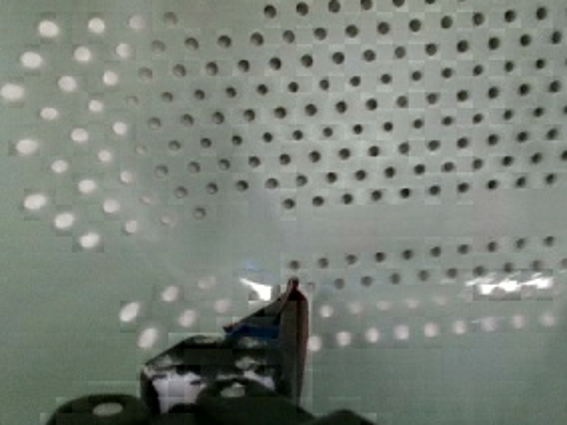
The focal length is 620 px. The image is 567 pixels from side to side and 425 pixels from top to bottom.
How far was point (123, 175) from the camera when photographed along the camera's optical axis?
7.64 inches

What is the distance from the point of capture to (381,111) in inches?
7.37

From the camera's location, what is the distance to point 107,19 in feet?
0.61

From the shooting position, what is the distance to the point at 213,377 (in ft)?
0.36

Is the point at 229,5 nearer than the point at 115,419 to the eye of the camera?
No

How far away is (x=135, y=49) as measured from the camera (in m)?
0.19

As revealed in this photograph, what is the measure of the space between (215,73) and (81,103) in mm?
41

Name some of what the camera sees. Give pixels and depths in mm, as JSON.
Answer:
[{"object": "strainer", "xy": [415, 105], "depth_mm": 186}]

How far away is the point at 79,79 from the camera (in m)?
0.19

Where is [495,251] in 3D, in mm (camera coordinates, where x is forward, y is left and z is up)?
(192, -67, -12)

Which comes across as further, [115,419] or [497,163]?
[497,163]

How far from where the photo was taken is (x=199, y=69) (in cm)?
18.8

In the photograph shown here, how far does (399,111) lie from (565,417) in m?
0.11

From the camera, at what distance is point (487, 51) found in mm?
182

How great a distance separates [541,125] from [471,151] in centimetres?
2.3

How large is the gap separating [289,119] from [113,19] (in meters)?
0.06

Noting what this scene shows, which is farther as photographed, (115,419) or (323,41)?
(323,41)

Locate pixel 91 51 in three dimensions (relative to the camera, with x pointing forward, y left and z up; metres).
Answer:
(0.190, 0.057, 0.048)
